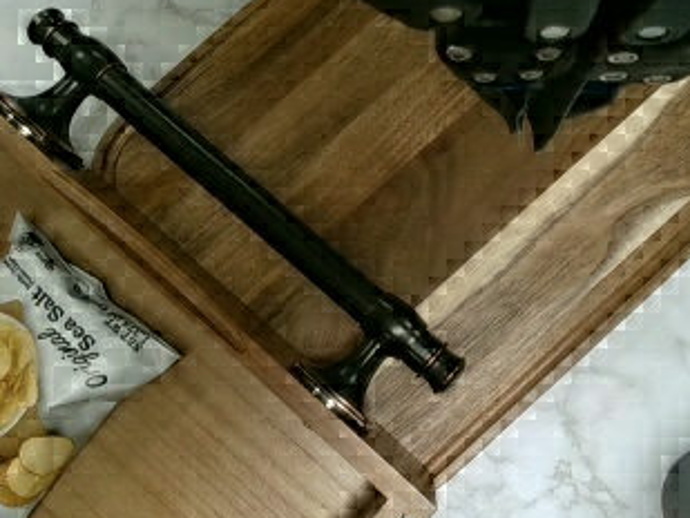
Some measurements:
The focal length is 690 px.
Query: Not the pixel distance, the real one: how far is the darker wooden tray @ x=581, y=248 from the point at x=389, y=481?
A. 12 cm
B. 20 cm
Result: B.
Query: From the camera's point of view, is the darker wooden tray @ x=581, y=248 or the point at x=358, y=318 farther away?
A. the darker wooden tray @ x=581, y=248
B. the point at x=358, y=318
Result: A.
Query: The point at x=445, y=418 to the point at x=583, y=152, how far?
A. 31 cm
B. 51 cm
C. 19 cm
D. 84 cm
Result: C.
